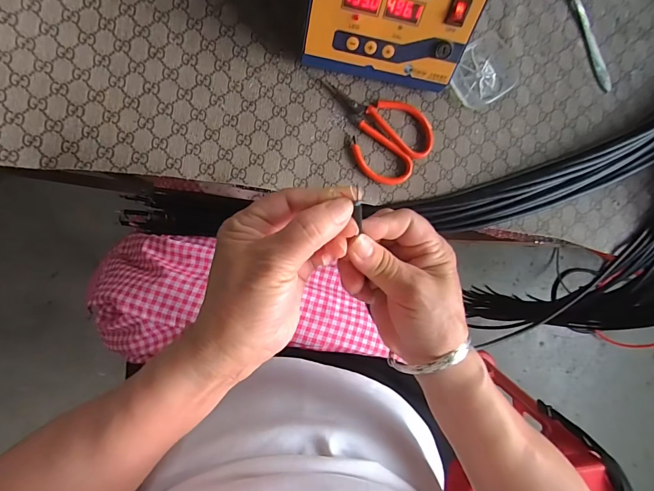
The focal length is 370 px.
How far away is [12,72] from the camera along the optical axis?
0.295m

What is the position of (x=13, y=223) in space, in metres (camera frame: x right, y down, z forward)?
(-0.759, -0.053, 0.902)

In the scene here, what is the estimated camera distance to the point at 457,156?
14.37 inches

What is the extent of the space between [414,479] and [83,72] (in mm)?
424

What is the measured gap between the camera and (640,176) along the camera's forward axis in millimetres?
375

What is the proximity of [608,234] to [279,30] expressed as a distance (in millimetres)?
378

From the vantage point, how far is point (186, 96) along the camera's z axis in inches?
12.85

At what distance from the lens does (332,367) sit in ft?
1.091

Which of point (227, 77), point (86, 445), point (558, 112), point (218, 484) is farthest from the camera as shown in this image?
point (558, 112)

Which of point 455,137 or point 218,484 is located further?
point 455,137

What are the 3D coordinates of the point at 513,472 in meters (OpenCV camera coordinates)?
(0.125, 0.152, 0.249)

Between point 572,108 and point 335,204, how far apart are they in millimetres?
317

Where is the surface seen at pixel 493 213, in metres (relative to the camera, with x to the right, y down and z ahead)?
(0.160, -0.031, 0.359)

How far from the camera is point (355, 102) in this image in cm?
34.6

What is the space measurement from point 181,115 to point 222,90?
42mm

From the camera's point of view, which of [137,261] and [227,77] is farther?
[137,261]

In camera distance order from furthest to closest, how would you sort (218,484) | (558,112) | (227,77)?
(558,112)
(227,77)
(218,484)

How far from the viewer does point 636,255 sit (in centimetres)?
38.2

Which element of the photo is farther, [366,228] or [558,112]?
[558,112]

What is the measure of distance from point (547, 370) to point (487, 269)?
0.940 ft

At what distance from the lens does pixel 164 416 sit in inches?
8.02

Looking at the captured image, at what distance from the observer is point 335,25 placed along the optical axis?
298mm

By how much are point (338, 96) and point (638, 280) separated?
37.4 cm
